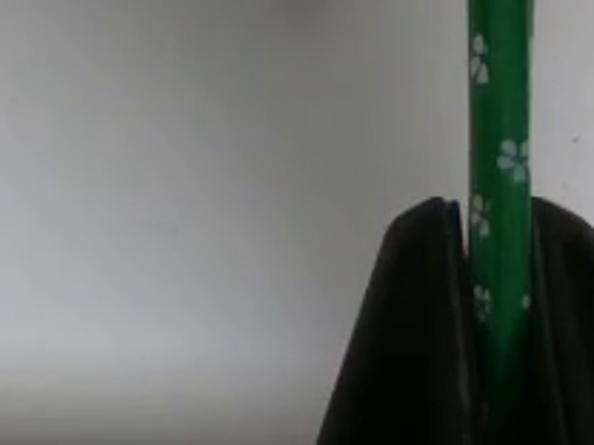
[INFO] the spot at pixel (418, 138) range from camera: 7 inches
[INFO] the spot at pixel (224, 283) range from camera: 8 inches
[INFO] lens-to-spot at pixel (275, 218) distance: 8 inches
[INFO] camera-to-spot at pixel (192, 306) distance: 8 inches
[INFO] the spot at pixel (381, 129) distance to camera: 7 inches
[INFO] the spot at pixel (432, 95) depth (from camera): 7 inches
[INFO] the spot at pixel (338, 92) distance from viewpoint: 7 inches
